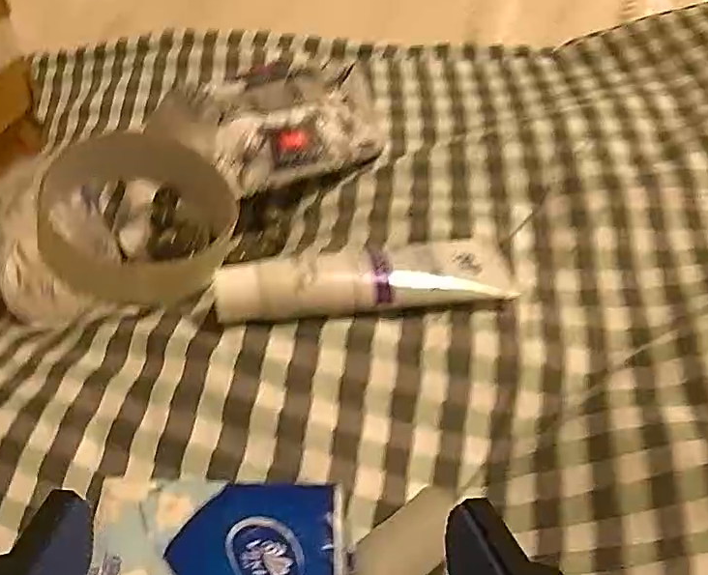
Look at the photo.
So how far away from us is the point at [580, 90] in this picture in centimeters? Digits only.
32.3

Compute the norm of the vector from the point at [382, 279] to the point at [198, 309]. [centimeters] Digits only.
7.3

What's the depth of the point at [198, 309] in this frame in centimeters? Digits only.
22.9

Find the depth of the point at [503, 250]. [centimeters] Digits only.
24.7

